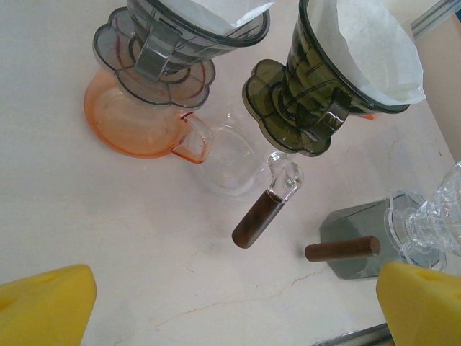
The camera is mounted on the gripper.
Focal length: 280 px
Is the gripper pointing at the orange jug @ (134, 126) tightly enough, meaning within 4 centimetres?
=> No
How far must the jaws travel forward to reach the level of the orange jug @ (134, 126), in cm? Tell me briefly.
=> 20.7 centimetres forward.
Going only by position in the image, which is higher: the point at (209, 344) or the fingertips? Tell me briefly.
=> The fingertips are higher in the image.
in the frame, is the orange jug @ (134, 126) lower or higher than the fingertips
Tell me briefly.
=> In the frame, the orange jug @ (134, 126) appears higher than the fingertips.
